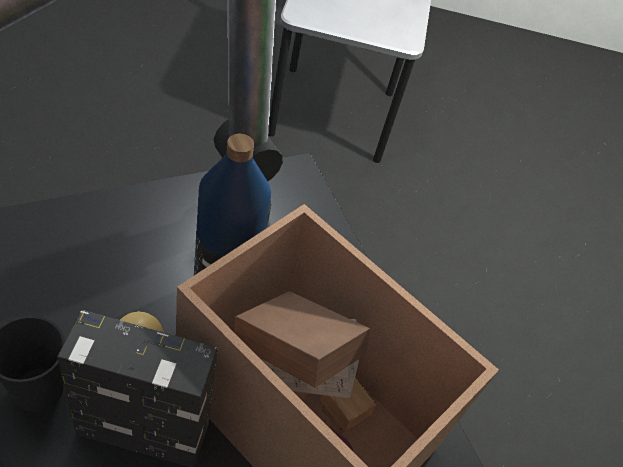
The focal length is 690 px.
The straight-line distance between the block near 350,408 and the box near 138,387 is 299 millimeters.
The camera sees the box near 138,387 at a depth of 709 millimeters.
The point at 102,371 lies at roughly 700 millimeters from the camera.
